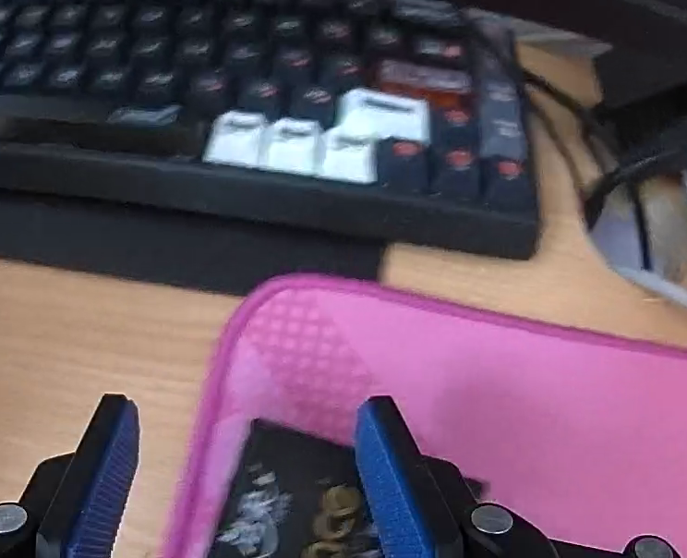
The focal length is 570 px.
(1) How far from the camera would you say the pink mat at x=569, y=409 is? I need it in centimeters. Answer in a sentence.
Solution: Looking through the camera, the pink mat at x=569, y=409 is about 17.2 centimeters away.
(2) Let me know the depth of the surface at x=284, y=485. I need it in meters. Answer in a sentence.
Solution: Measured from the camera, the surface at x=284, y=485 is 0.128 meters away.
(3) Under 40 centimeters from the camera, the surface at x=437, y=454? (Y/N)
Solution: Y
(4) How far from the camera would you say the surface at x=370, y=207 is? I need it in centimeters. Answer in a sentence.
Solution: From the viewpoint of this photo, the surface at x=370, y=207 is 18.5 centimeters away.
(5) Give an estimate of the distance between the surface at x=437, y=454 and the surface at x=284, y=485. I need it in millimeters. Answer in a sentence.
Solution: A string stretched from the surface at x=437, y=454 to the surface at x=284, y=485 would measure 51 millimeters.
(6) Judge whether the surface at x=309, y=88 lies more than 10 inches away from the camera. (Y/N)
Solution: N
